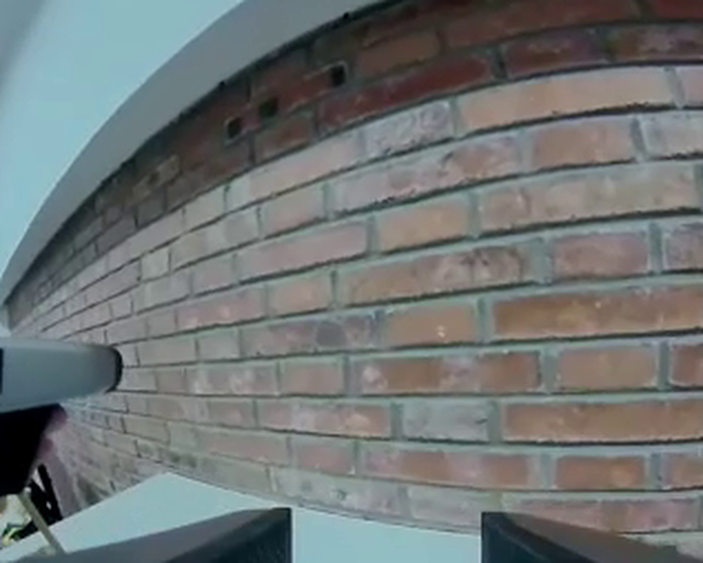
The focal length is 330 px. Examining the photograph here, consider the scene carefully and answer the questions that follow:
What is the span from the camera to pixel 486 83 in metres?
0.353

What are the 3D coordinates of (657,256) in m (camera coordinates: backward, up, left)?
(-0.260, 0.041, -0.297)

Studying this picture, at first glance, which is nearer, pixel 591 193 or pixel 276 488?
pixel 591 193

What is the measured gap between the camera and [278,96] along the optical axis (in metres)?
0.500

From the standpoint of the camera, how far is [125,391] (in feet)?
2.424

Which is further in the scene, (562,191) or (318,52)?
(318,52)

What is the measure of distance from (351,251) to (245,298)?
19.8cm

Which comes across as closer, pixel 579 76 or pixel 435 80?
pixel 579 76

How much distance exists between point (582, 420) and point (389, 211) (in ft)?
1.057

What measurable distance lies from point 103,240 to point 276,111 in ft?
1.989

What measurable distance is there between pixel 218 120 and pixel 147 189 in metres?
0.238

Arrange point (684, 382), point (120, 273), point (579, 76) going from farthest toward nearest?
point (120, 273), point (579, 76), point (684, 382)

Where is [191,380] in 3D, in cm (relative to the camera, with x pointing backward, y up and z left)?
(-59.0, -17.5, 30.5)

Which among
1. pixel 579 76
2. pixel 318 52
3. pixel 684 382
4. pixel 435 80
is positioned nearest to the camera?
pixel 684 382

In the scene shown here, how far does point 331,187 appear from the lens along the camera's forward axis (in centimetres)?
44.6

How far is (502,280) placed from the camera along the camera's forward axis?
33.7 centimetres

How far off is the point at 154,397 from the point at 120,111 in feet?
1.834

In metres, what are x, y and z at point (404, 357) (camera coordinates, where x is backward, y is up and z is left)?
(-0.386, -0.090, -0.063)

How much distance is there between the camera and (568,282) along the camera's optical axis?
0.303 m

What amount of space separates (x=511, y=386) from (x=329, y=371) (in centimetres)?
23.4

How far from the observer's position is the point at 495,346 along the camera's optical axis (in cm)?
33.6

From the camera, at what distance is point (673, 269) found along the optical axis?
0.824ft

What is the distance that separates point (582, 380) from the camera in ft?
0.943
